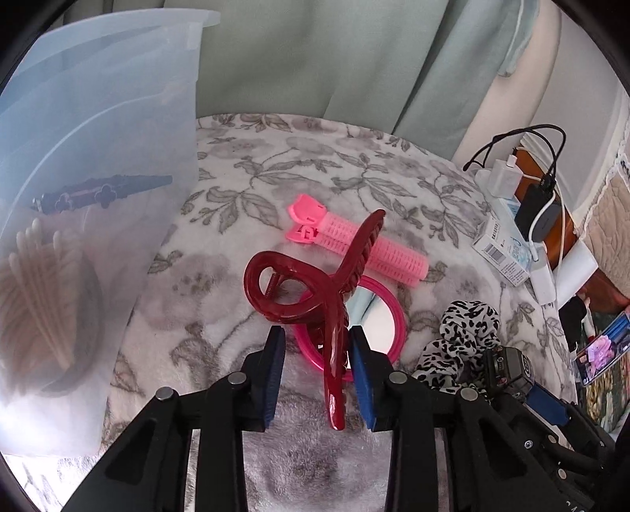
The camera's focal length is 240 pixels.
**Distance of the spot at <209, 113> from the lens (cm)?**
26.5 cm

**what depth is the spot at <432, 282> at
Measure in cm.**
21.4 cm

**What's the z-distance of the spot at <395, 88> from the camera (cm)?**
24.1 cm

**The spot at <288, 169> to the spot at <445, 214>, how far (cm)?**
21.2 cm

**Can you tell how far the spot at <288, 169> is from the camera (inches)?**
11.0 in

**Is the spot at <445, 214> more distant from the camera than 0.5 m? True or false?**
false

